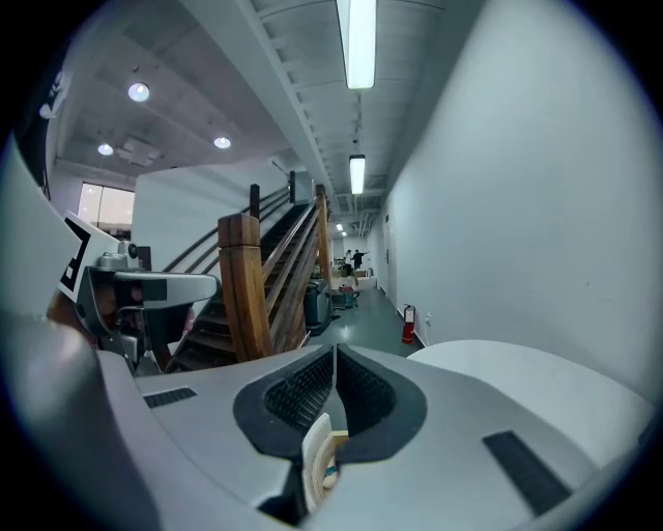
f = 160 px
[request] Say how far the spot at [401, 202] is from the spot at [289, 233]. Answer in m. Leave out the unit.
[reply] 1.75
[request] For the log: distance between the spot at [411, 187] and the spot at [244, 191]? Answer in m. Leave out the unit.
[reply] 2.94
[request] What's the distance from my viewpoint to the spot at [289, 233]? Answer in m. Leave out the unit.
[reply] 1.36
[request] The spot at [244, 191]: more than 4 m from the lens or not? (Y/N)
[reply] N
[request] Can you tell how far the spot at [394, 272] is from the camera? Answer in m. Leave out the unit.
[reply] 2.99
